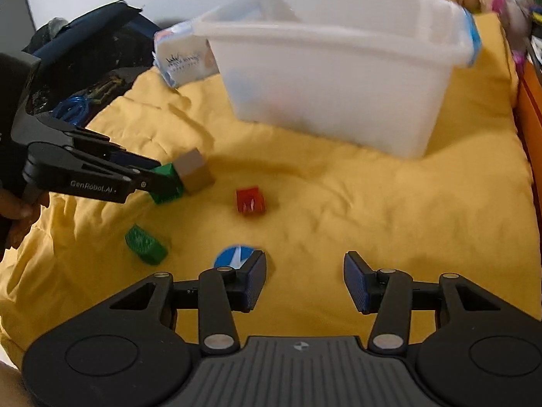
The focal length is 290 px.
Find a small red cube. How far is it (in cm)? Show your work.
Position in the image: (250, 199)
Edge pixels: (236, 202), (264, 199)
Size in pixels = √((264 - 236)² + (202 - 199)²) = 28 px
True size ≈ 2.4 cm
Depth = focal length × true size / size in pixels = 290 × 2.4 / 28 = 24.9 cm
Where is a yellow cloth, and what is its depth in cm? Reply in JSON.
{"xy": [456, 210], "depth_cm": 23.5}
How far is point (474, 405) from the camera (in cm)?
3.4
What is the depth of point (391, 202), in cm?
24.9
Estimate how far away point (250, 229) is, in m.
0.242
